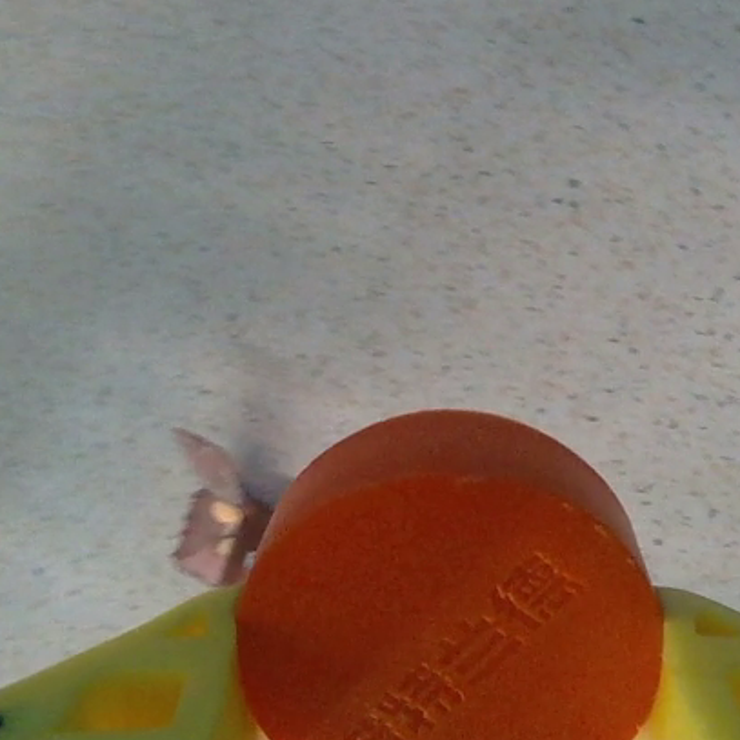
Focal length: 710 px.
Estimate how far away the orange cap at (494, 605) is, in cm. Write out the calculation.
Real size ~ 4.7 cm
Endpoints: (239, 605), (659, 605)
Size in the image = 659 - 239 = 420 px
Depth = focal length * real size / size in the image = 710 * 4.7 / 420 = 7.9 cm
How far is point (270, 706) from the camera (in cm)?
7.5
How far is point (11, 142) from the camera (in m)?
0.403
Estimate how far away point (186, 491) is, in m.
0.346
